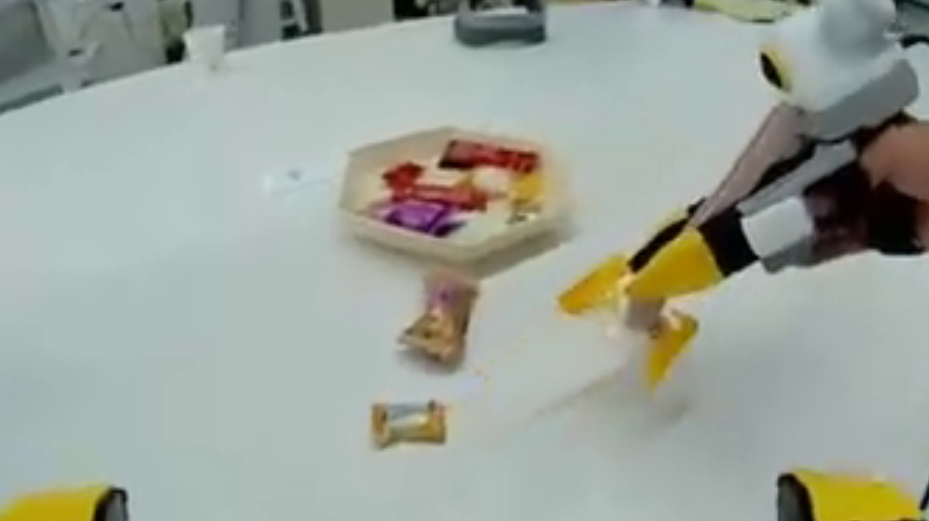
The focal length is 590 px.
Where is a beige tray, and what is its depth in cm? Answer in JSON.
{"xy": [471, 245], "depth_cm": 43.8}
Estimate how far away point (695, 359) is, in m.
0.36
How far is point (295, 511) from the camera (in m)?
0.28
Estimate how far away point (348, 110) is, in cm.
74.7
